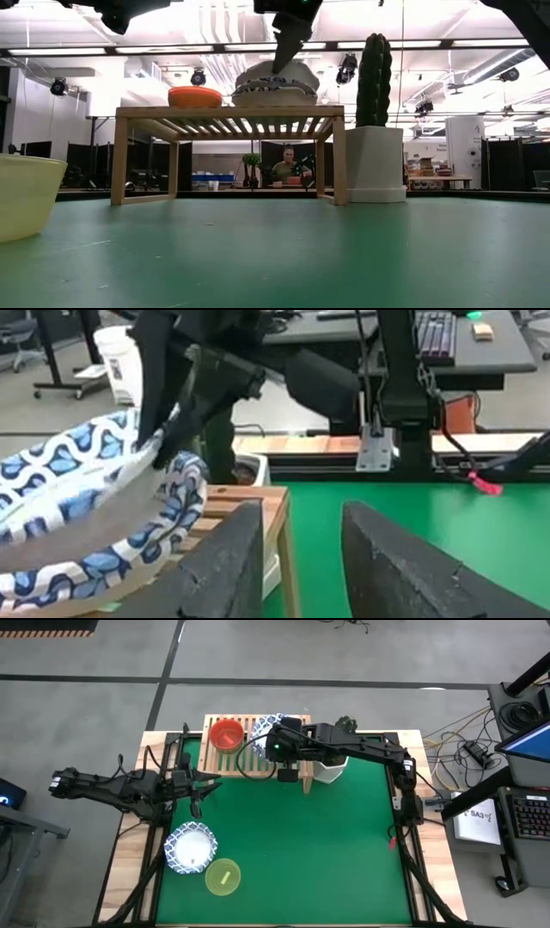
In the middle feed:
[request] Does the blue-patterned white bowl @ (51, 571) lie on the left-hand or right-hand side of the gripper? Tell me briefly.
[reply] Left.
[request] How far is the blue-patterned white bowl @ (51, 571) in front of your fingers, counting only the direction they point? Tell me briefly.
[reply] That'd be 119 mm.
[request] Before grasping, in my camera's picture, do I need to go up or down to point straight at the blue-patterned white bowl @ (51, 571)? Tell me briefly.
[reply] Down from the camera's view.
